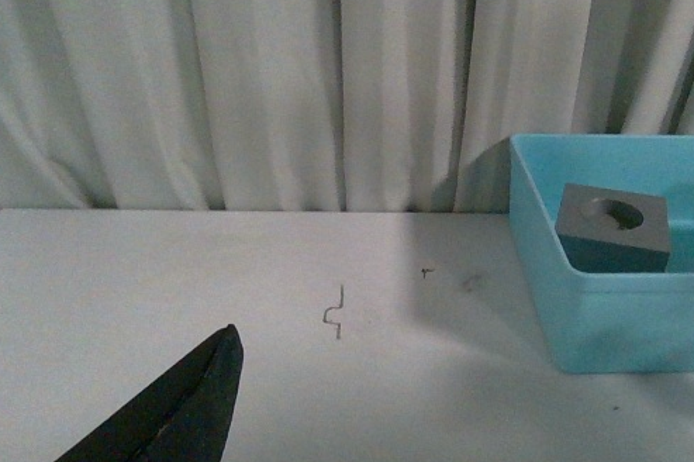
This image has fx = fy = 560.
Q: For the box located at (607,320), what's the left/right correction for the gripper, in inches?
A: Right by 5.2 inches
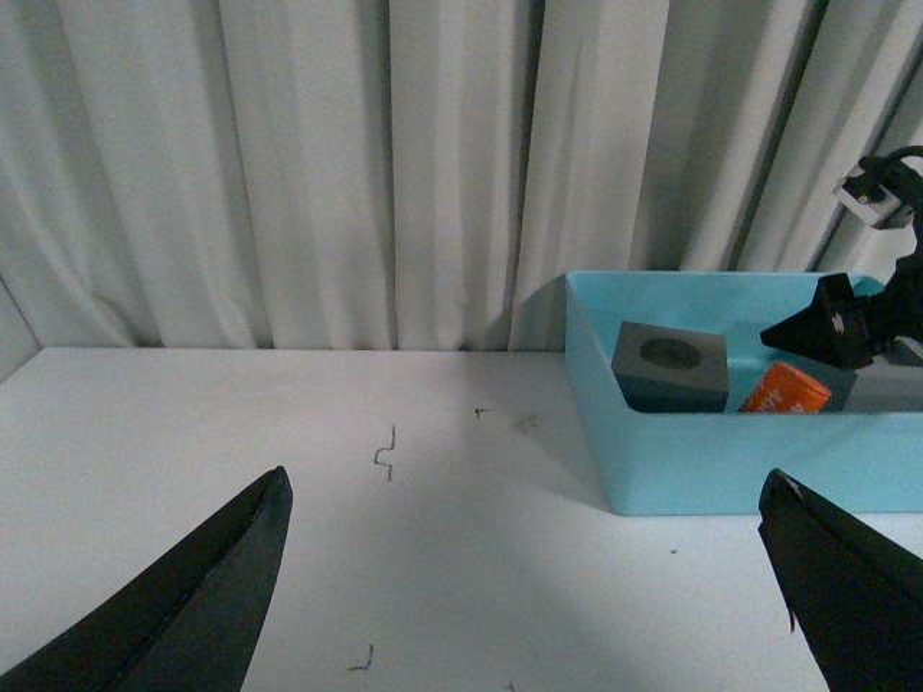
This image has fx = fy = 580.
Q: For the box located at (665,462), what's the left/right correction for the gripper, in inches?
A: Right by 5.2 inches
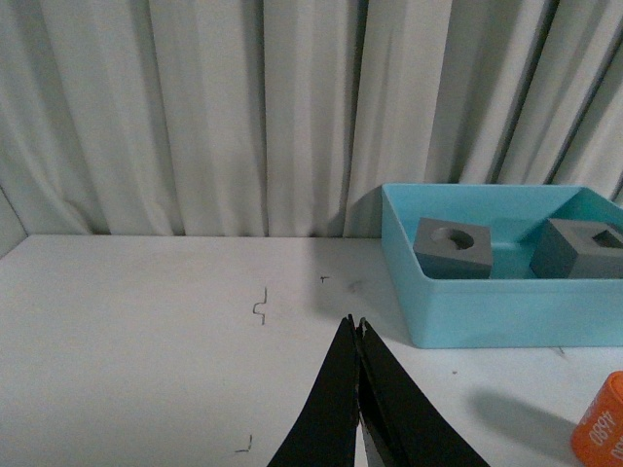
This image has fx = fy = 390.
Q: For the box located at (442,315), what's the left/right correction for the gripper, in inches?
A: Right by 5.0 inches
